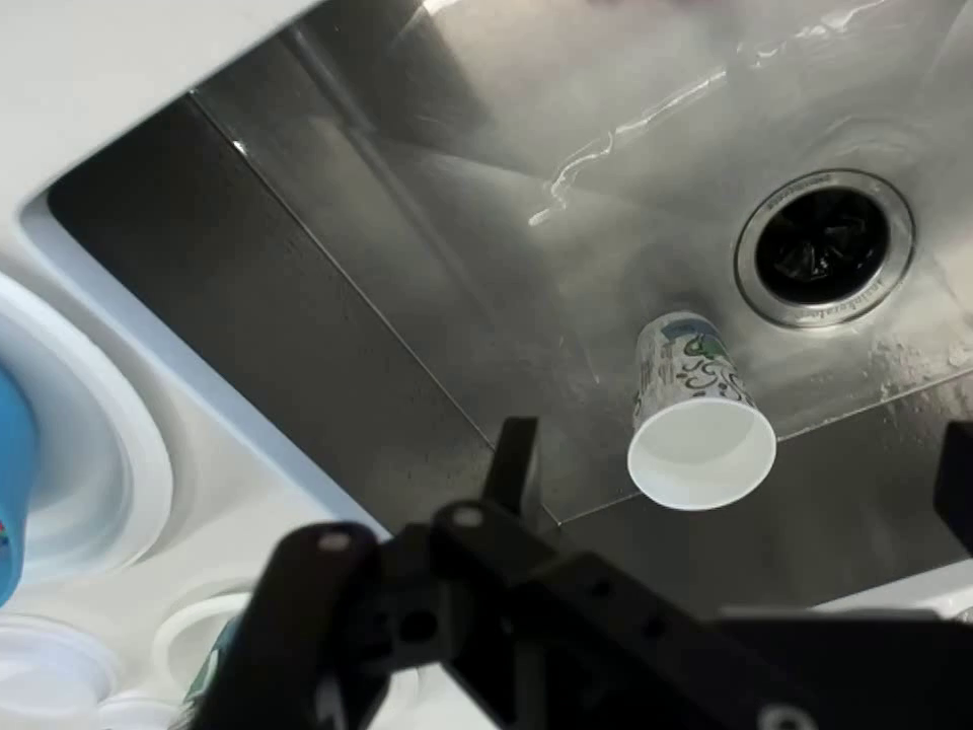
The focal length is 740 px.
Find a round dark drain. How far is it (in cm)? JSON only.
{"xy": [823, 239], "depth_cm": 48.5}
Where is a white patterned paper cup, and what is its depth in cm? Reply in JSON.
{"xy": [701, 449], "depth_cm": 45.3}
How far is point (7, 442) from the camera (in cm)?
30.1
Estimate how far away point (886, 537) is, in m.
0.484
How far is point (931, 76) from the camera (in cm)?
41.7
